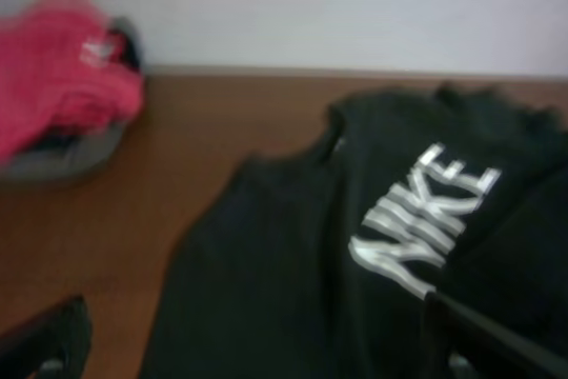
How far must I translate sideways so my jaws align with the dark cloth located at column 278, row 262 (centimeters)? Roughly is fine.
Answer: 2cm to the right
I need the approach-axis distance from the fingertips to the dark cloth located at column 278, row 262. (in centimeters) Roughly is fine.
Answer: 18cm
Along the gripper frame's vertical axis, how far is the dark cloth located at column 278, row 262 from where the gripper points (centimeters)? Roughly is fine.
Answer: 12cm down
